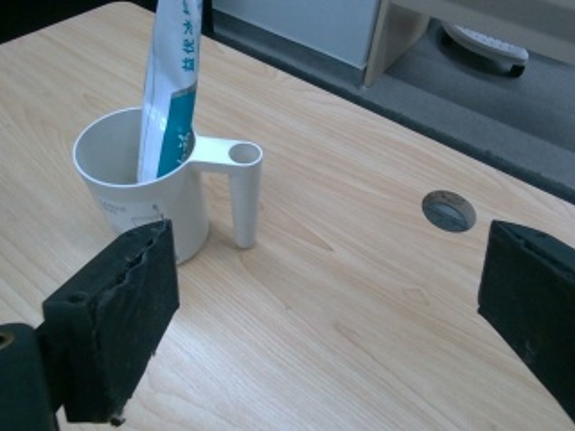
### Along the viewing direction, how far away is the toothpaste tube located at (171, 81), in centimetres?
23.8

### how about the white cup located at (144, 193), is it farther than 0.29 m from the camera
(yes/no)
no

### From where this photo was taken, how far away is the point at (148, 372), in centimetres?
25.5

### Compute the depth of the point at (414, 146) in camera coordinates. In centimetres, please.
41.1

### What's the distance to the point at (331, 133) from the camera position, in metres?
0.416

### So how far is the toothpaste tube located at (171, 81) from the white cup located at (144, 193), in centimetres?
7.0

